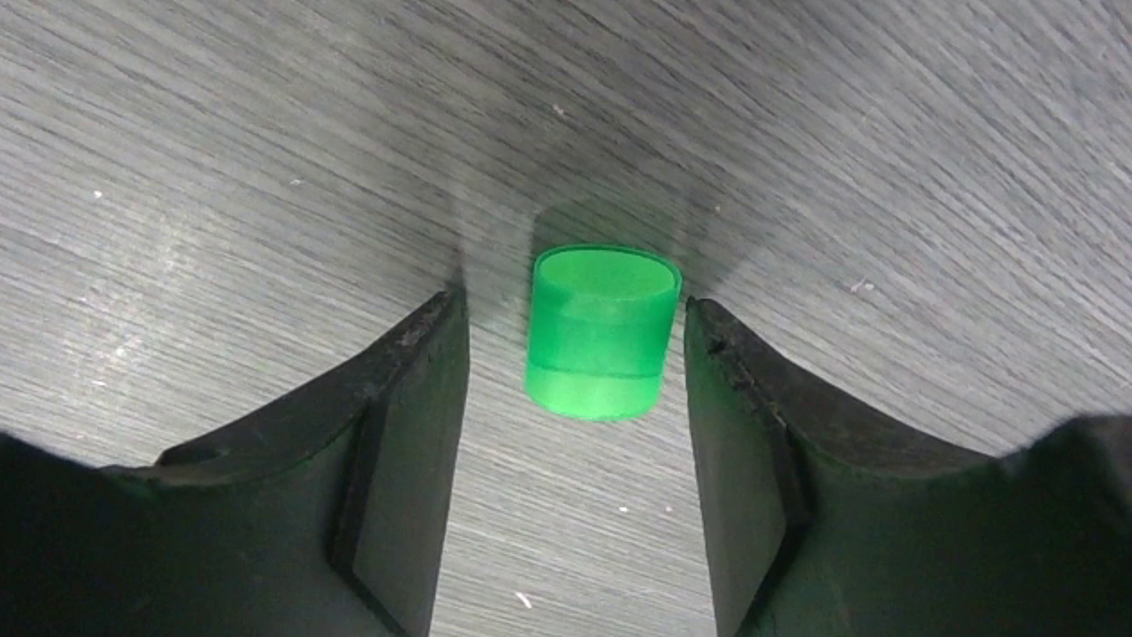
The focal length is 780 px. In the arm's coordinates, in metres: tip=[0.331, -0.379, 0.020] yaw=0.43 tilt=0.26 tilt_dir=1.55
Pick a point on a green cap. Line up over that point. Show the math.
Green cap: at (603, 287)
Where the gripper would land: (571, 313)
Error right in the picture: about 0.005 m
Error up in the picture: about 0.012 m
Picture right, in the arm's axes = (cos(yaw), sin(yaw)) = (cos(0.43), sin(0.43)) = (0.909, 0.417)
Picture up, in the arm's axes = (-sin(yaw), cos(yaw)) = (-0.417, 0.909)
Move = error right * picture right + error up * picture up = 0.005 * (0.909, 0.417) + 0.012 * (-0.417, 0.909) = (0.000, 0.013) m
Target = tip + move = (0.331, -0.379) + (0.000, 0.013) = (0.331, -0.366) m
Distance to move = sqrt(0.000^2 + 0.013^2) = 0.013 m
Lined up before moving (within 0.02 m)? 0.013 < 0.02, so yes
